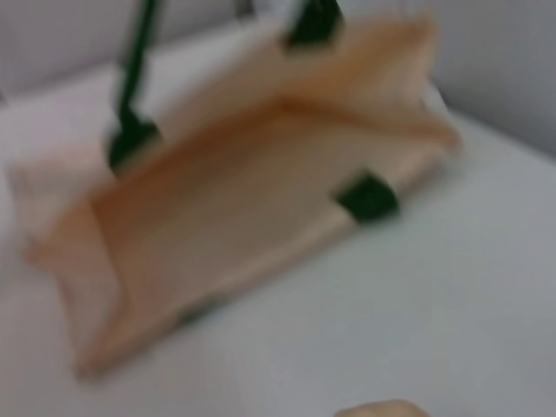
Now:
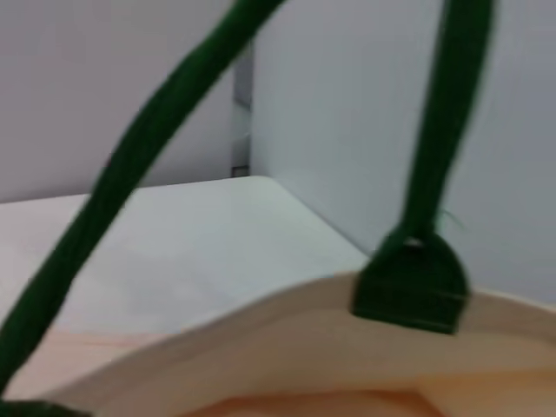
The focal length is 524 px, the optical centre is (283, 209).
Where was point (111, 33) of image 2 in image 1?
out of view
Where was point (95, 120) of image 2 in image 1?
[120, 14]
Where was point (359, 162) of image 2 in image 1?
out of view
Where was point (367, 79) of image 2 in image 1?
out of view
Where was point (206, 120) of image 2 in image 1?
out of view
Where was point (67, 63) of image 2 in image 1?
out of view
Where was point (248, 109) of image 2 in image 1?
out of view
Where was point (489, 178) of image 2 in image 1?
out of view
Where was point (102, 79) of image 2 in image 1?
out of view
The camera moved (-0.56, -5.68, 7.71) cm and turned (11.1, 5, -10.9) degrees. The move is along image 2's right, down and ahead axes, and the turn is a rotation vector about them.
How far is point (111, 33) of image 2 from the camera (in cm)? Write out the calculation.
In image 1: out of view, so can't triangulate
Estimated depth ~ 66.6 cm
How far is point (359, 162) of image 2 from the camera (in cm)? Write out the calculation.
In image 1: out of view, so can't triangulate
Estimated depth ~ 55.9 cm
